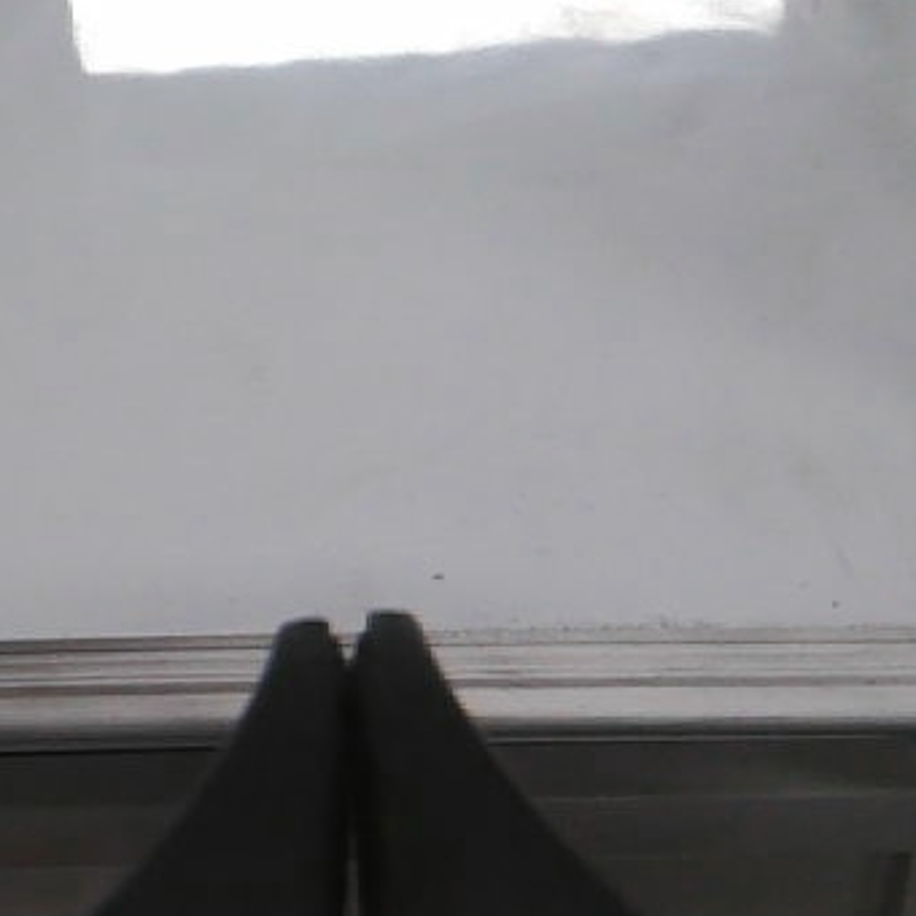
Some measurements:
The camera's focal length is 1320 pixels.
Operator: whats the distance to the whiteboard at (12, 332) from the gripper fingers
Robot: 19.2 cm
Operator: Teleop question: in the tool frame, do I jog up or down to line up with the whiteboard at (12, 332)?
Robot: down
